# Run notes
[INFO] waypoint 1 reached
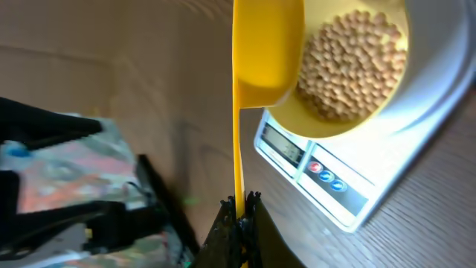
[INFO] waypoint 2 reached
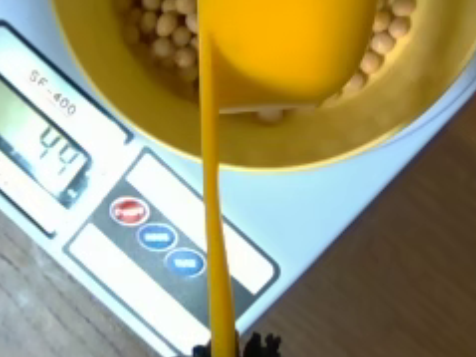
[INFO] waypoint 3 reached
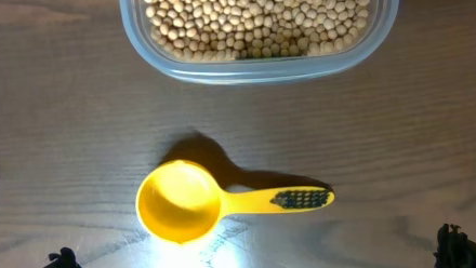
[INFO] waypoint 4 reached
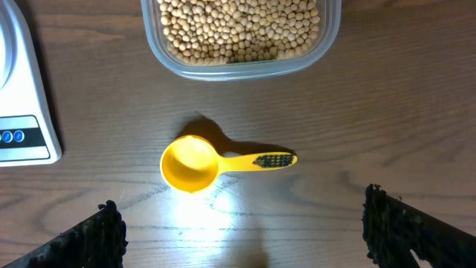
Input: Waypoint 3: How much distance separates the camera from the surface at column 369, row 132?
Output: 282 millimetres
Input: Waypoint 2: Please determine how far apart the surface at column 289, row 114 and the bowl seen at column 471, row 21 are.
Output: 62 millimetres
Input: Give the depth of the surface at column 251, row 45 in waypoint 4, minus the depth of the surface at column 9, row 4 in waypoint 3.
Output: -52 millimetres
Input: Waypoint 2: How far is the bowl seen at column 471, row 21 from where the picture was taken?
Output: 168 millimetres
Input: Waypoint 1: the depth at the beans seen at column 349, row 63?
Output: 192 millimetres
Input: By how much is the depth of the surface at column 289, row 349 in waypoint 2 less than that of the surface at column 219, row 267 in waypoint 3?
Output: 44 millimetres
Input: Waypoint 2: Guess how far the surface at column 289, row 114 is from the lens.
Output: 207 millimetres
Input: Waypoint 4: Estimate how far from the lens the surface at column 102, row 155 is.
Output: 301 millimetres
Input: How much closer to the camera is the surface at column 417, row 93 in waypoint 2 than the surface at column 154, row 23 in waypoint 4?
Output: 27 millimetres
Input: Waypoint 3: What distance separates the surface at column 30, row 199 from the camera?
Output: 307 millimetres
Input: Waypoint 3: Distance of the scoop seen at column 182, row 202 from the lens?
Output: 286 millimetres
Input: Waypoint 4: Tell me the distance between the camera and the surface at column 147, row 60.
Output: 274 millimetres
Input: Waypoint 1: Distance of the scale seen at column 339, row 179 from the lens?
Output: 231 millimetres
